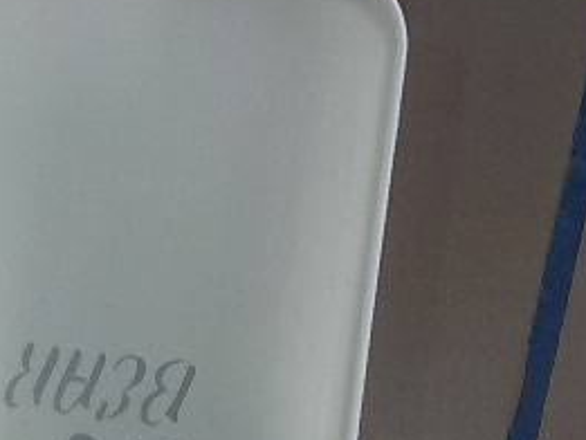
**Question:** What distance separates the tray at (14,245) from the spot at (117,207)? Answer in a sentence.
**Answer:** The straight-line distance between the tray at (14,245) and the spot at (117,207) is 3.9 cm.

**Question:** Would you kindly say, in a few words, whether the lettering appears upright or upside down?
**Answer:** Upside down

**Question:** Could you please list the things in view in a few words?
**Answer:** Pale tray-like object with grey lettering, brown surface, blue strip

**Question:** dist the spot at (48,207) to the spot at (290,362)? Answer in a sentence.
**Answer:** Between the spot at (48,207) and the spot at (290,362), the distance is 10.2 cm.

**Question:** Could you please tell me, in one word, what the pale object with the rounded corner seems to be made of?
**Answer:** Plastic

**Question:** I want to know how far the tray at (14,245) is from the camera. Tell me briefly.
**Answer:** The tray at (14,245) sits 37.2 cm from the camera.

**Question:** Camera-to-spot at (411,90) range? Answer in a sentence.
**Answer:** The spot at (411,90) has a depth from the camera of 36.2 cm.

